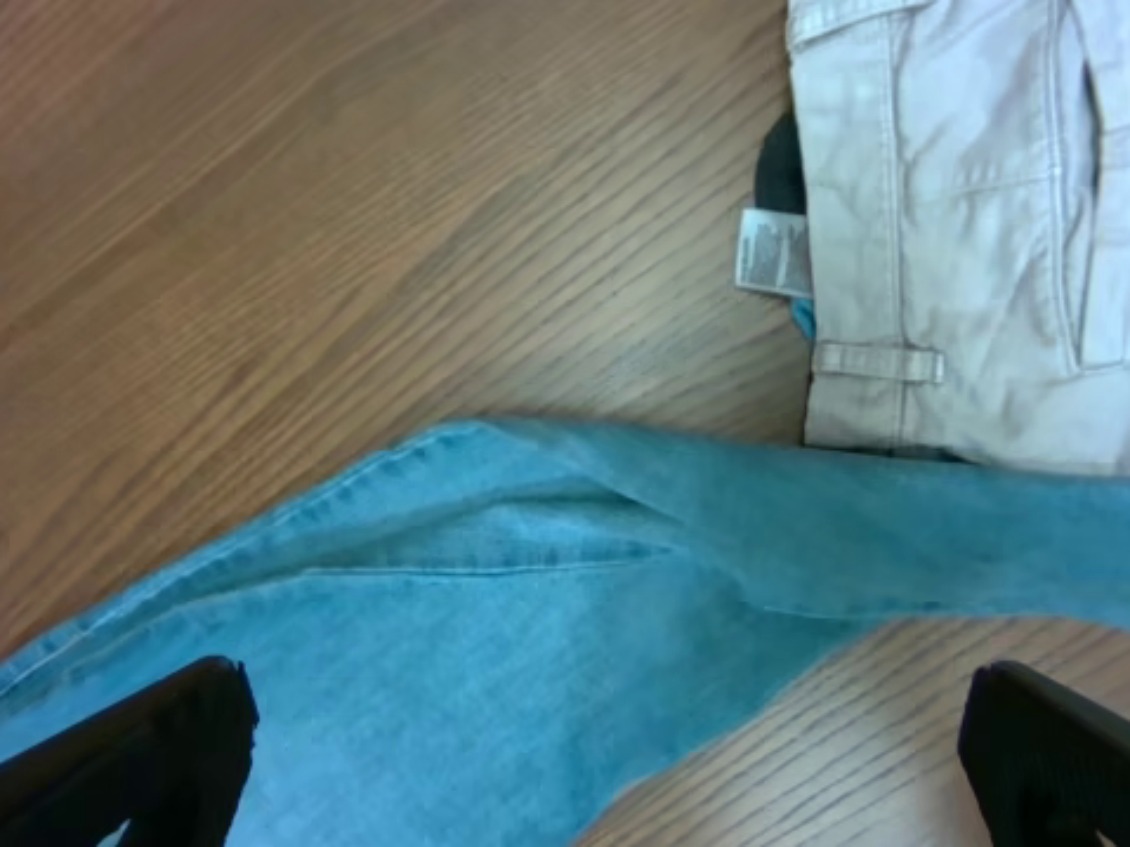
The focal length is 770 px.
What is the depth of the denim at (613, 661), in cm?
39.7
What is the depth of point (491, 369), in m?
0.391
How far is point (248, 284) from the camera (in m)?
0.406
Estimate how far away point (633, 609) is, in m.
0.385
